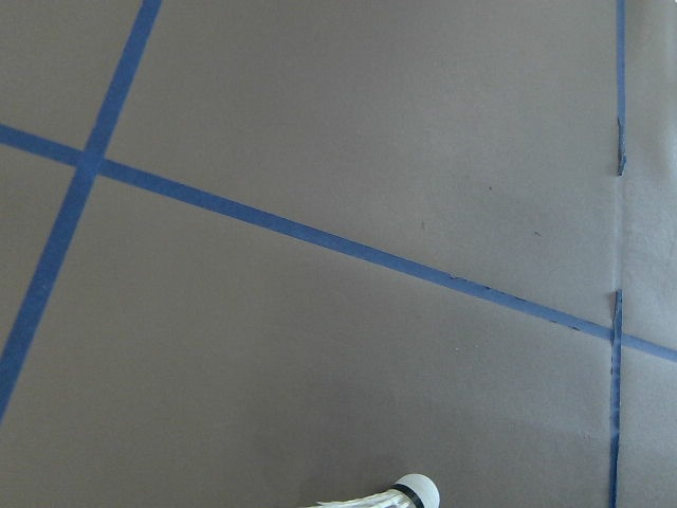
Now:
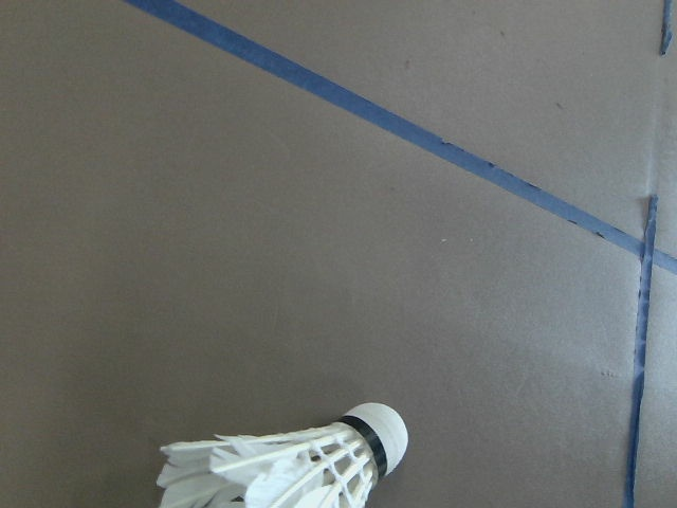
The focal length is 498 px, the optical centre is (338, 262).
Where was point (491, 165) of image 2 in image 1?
[488, 288]
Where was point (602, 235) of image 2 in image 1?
[578, 328]
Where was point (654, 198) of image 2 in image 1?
[619, 292]
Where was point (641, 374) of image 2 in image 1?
[617, 435]
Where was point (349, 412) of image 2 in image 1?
[399, 481]
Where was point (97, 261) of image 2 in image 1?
[237, 393]
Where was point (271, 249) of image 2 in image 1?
[340, 371]
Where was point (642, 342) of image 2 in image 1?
[616, 409]
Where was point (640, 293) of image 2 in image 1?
[612, 370]
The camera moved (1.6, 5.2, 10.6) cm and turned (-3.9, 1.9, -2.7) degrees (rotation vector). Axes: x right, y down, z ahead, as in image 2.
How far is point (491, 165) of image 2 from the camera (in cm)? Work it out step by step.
Match in image 1: (488, 288)
Lens distortion: small
Without the rotation = (488, 288) rotated by (3.9, -1.9, 2.7) degrees = (469, 261)
Parallax in y = 261 - 165 = 96 px
Pixels from centre = 261 - 262 = -1 px
Depth = (focal length * move down - pixels from centre * move ahead) / parallax = (498 * 5.2 - (-1) * 10.6) / 96 = (2589.6 - (-10.6)) / 96 = 2600.2 / 96 = 27.1 cm
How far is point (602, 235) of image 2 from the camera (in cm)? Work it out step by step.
Match in image 1: (578, 328)
Lens distortion: small
Without the rotation = (578, 328) rotated by (3.9, -1.9, 2.7) degrees = (554, 304)
Parallax in y = 304 - 235 = 69 px
Pixels from centre = 304 - 262 = 42 px
Depth = (focal length * move down - pixels from centre * move ahead) / parallax = (498 * 5.2 - 42 * 10.6) / 69 = (2589.6 - 445.2) / 69 = 2144.4 / 69 = 31.1 cm
